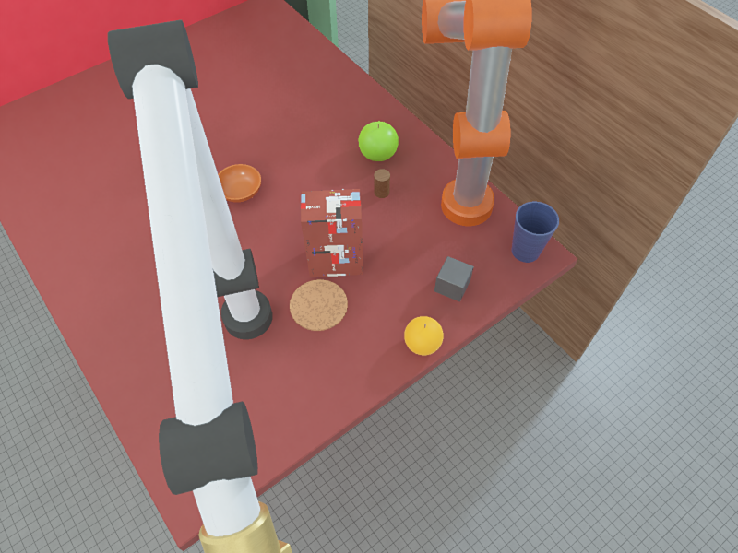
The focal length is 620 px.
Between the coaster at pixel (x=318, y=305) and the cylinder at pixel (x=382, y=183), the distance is 27.3 centimeters.
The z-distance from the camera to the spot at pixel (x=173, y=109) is 58.1 centimeters.
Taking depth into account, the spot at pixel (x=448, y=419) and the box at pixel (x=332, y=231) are 103.2 centimeters apart.
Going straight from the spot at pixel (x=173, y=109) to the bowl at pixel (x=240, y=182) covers 66.5 centimeters.
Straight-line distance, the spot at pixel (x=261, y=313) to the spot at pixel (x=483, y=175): 45.4 centimeters.
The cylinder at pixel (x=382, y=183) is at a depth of 118.6 centimeters.
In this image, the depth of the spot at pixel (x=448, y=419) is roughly 186.3 centimeters.
